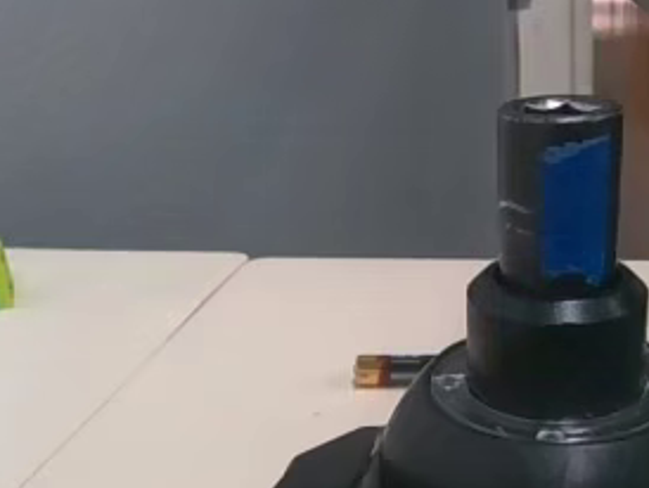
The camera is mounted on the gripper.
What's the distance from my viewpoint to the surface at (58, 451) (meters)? 0.396
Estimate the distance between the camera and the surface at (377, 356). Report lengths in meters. 0.436
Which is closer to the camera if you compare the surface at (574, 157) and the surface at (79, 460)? surface at (574, 157)
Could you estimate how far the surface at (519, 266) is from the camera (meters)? 0.077
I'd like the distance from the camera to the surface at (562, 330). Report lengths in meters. 0.074
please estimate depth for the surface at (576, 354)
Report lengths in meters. 0.075
